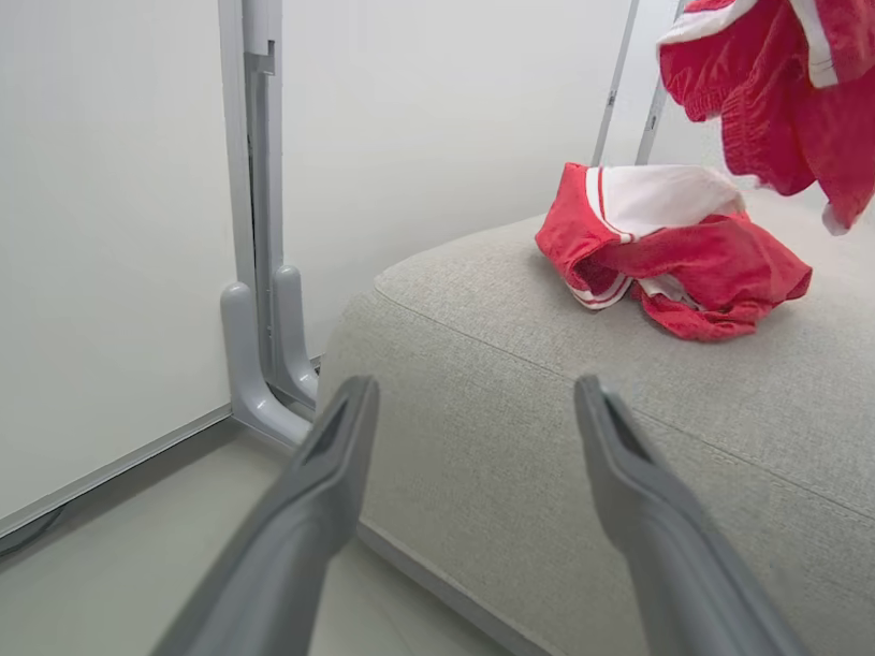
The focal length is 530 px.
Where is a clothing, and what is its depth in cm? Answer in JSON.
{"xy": [650, 234], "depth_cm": 38.1}
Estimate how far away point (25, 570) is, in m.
0.53
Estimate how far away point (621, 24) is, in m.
1.29
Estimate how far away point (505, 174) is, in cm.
109.5
